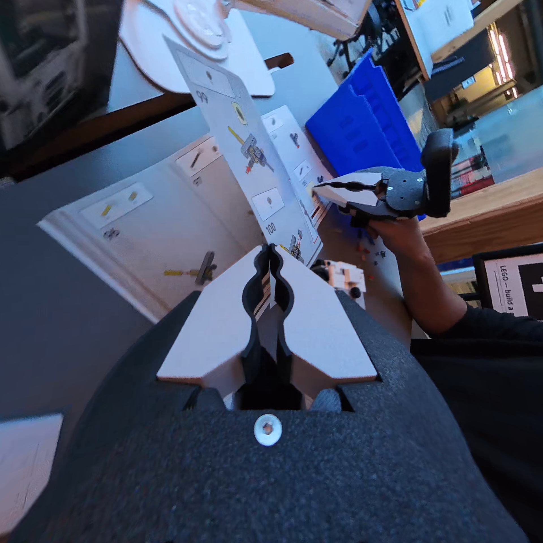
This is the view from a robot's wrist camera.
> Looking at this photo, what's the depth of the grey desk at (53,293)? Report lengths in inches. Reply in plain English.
I'd say 5.8 in.
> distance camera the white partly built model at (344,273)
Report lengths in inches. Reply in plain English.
Maybe 10.5 in.
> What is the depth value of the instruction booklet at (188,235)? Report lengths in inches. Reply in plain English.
Close to 8.4 in.
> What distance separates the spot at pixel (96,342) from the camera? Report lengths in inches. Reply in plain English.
It's roughly 6.2 in from the lens.
